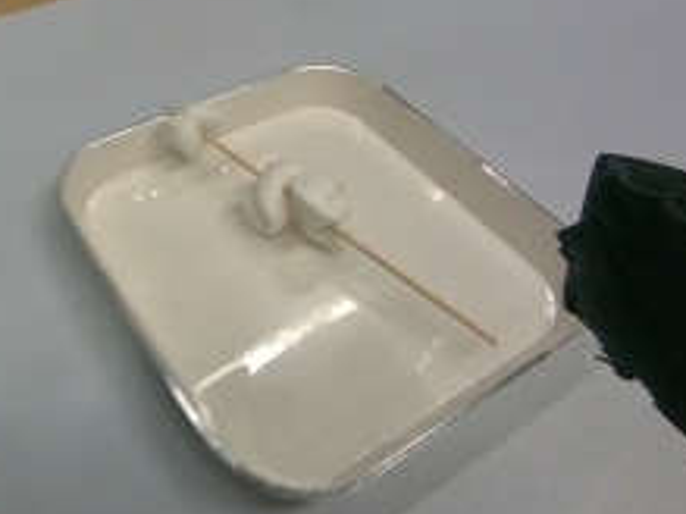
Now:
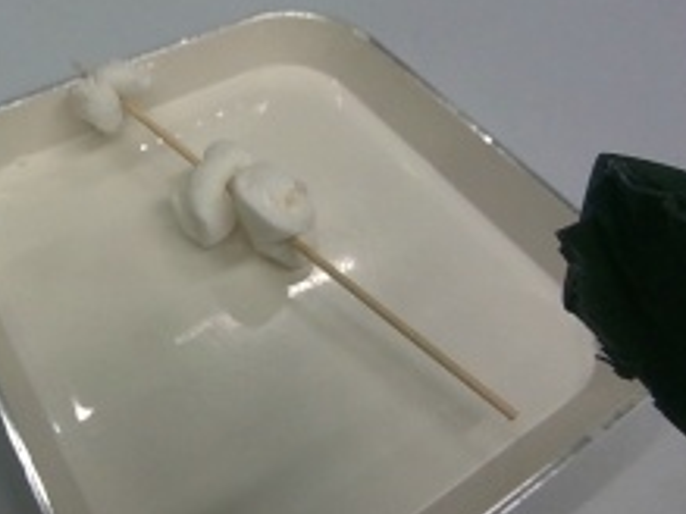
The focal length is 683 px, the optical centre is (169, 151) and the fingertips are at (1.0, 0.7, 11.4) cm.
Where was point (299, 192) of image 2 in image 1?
[338, 192]
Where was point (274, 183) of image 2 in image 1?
[320, 184]
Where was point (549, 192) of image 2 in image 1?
[528, 201]
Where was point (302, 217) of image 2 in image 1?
[341, 209]
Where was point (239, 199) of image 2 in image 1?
[295, 197]
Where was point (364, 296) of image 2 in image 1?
[387, 265]
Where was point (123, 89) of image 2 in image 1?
[203, 122]
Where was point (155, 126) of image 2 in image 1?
[226, 150]
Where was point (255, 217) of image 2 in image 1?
[307, 209]
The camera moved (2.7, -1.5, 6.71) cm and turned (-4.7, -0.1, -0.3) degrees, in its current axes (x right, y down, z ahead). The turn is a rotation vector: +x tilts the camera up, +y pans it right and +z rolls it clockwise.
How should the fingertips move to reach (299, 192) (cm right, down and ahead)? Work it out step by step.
Same point in image 1: (338, 192)
Lens distortion: small
Corrected for the turn = (338, 192) rotated by (4.7, 0.1, 0.3) degrees = (339, 137)
Shift in y = 137 - 192 = -55 px
Pixels from centre = 137 - 151 = -14 px
Depth = (focal length * move down - pixels from centre * move ahead) / shift = (683 * (-1.5) - (-14) * 6.71) / (-55) = (-1024.5 - (-93.94)) / (-55) = -930.56 / (-55) = 16.9 cm
Right of the camera = (x - centre x) * depth / focal length = (299 - 169) * 16.9 / 683 = 3.2 cm
Down from the camera = (y - centre y) * depth / focal length = (192 - 151) * 16.9 / 683 = 1.0 cm
From the fingertips = (right, down, depth) - fingertips = (3.2, 1.0, 16.9) - (1.0, 0.7, 11.4) = (2.2, 0.3, 5.5) cm
Between the fingers? no
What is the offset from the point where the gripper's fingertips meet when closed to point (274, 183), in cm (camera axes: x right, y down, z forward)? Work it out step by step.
Same point in image 1: (320, 184)
Lens distortion: small
Corrected for the turn = (320, 184) rotated by (4.7, 0.1, 0.3) degrees = (321, 129)
Shift in y = 129 - 183 = -54 px
Pixels from centre = 129 - 151 = -22 px
Depth = (focal length * move down - pixels from centre * move ahead) / shift = (683 * (-1.5) - (-22) * 6.71) / (-54) = (-1024.5 - (-147.62)) / (-54) = -876.88 / (-54) = 16.2 cm
Right of the camera = (x - centre x) * depth / focal length = (274 - 169) * 16.2 / 683 = 2.5 cm
Down from the camera = (y - centre y) * depth / focal length = (183 - 151) * 16.2 / 683 = 0.8 cm
From the fingertips = (right, down, depth) - fingertips = (2.5, 0.8, 16.2) - (1.0, 0.7, 11.4) = (1.5, 0.1, 4.8) cm
Between the fingers? no
